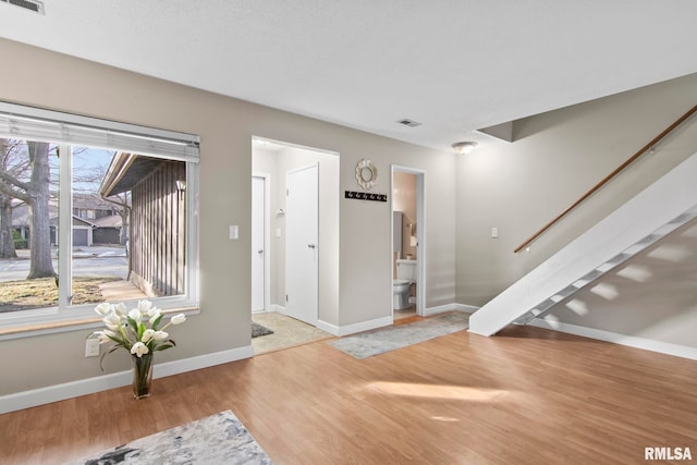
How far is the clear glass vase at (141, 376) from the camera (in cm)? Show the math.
Edge pixels: (143, 355), (142, 398)
Actual size ≈ 32.6 cm
Apparent size = √((143 − 142)² + (398 − 355)²) = 43 px
Focal length ≈ 340 px
Distance = focal length × actual size / apparent size = 340 × 32.6 / 43 = 257.8 cm
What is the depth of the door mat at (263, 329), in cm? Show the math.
Edge pixels: (251, 331), (273, 331)
Actual size ≈ 28.2 cm
Apparent size = 273 − 251 = 22 px
Distance = focal length × actual size / apparent size = 340 × 28.2 / 22 = 435.8 cm
